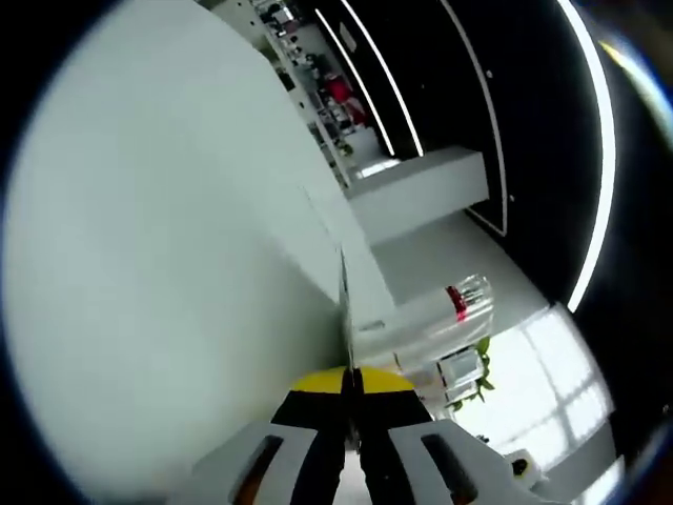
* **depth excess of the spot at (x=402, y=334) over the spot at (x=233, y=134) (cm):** 7
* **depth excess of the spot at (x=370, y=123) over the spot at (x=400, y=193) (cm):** 155
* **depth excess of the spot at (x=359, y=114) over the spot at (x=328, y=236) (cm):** 369
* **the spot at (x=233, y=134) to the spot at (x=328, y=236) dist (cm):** 21
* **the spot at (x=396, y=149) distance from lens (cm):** 445
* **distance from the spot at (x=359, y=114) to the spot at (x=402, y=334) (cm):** 508
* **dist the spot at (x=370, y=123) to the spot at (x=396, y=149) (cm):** 84
